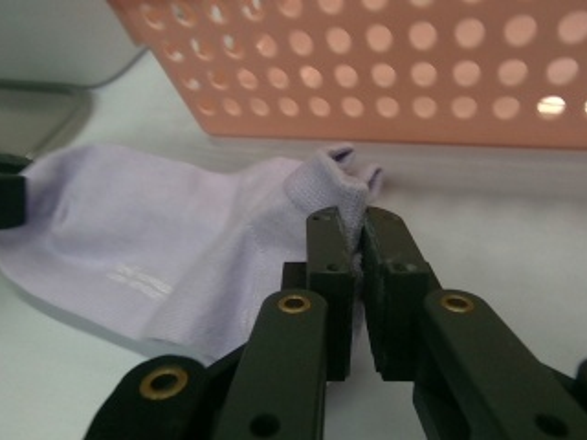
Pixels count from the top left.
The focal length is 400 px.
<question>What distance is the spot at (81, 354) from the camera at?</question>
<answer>16.0 cm</answer>
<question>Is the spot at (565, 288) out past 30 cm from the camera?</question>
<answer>Nope</answer>
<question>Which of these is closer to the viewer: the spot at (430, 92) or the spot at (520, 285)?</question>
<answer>The spot at (520, 285)</answer>
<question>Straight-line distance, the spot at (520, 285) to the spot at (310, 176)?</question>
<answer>7.8 cm</answer>
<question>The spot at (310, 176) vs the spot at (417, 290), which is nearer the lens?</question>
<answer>The spot at (417, 290)</answer>
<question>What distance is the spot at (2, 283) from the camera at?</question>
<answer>19.8 cm</answer>
